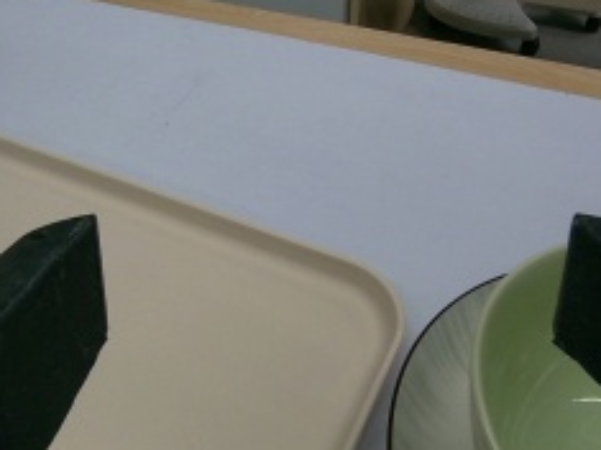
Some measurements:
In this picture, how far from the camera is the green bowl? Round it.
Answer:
About 0.19 metres
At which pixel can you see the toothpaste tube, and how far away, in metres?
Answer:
Not visible
